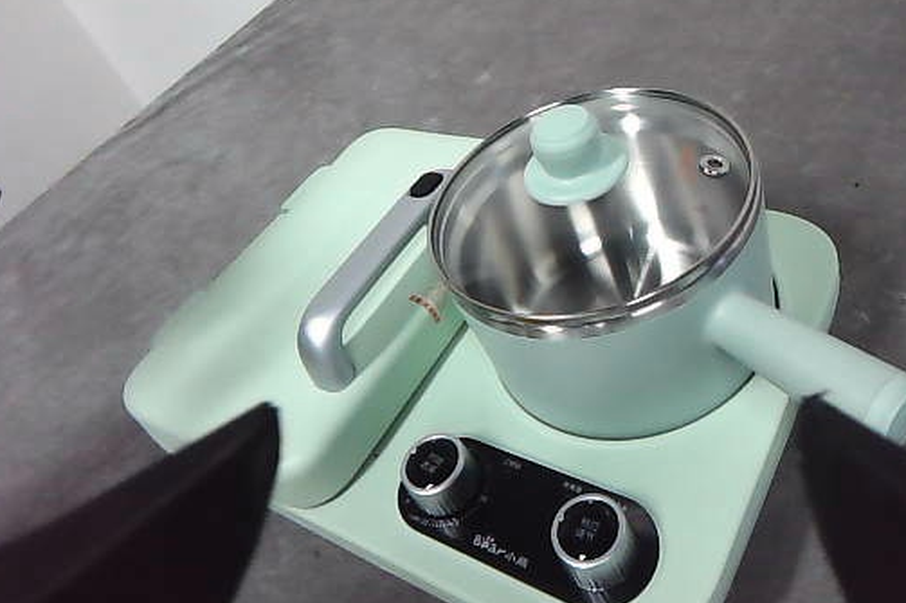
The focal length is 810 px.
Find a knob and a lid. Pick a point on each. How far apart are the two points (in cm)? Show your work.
Knob: at (438, 472), depth ≈ 37.8 cm
Lid: at (582, 220), depth ≈ 35.3 cm
Gap across the image ≈ 13.4 cm
Depth gap = 37.8 - 35.3 = 2.5 cm
Straight-line distance = √(gap across the image² + depth gap²) = √(13.4² + 2.5²) = 13.6 cm
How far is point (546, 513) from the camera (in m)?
0.36
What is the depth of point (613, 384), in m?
0.35
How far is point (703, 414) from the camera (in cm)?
37.9
